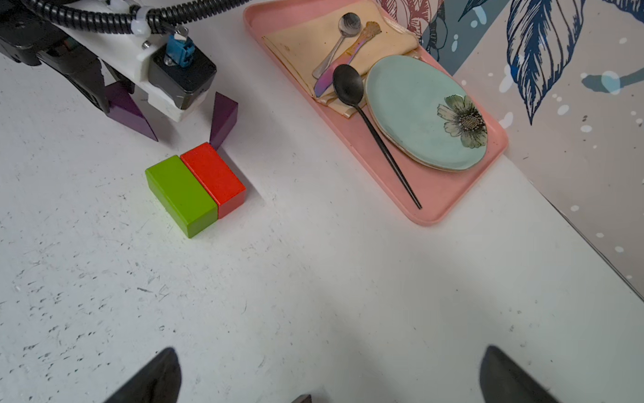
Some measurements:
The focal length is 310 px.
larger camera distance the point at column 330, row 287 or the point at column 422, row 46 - the point at column 422, row 46
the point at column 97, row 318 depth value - 240 mm
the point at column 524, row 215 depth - 434 mm
